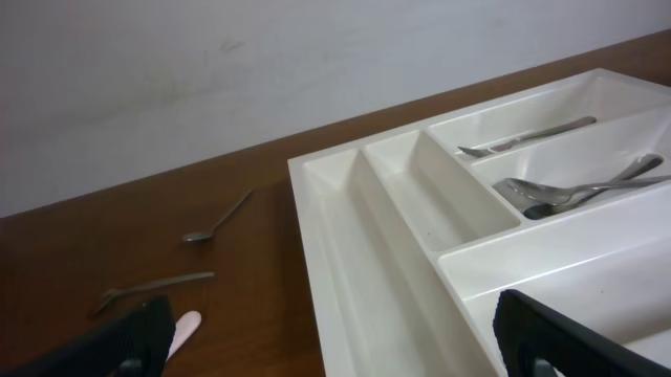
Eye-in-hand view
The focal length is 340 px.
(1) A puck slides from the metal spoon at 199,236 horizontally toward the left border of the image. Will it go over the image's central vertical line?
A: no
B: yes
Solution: A
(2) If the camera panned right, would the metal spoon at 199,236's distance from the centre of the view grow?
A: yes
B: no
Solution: A
